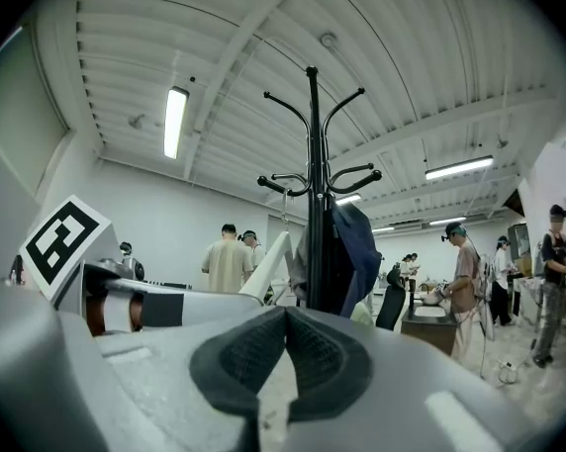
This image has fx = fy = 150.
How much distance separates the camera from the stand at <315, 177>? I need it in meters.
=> 0.33 metres
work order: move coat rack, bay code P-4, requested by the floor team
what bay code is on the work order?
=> it's P-4
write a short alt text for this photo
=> a gripper's view of a coat rack in a bright workshop with people in the background.
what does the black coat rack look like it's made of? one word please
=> metal
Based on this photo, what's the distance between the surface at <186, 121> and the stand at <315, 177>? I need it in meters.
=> 2.44 metres
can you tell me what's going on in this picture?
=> it's a wide-angle view past a gripper's dark jaws of a white-walled workspace, with a coat rack in the middle and several people standing around in the background.
